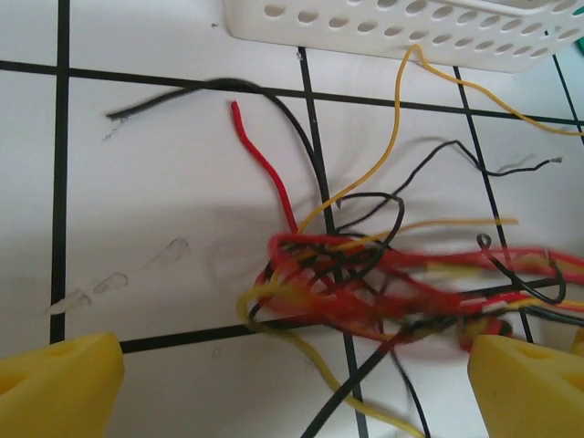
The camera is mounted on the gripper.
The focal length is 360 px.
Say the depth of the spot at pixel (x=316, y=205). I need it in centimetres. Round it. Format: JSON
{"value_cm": 15}
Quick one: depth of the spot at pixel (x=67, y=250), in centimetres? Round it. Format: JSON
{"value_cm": 12}
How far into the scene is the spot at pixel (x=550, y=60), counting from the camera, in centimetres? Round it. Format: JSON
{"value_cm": 25}
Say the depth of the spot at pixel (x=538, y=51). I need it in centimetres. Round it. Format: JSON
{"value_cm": 20}
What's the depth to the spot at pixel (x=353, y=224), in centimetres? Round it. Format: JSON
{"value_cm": 16}
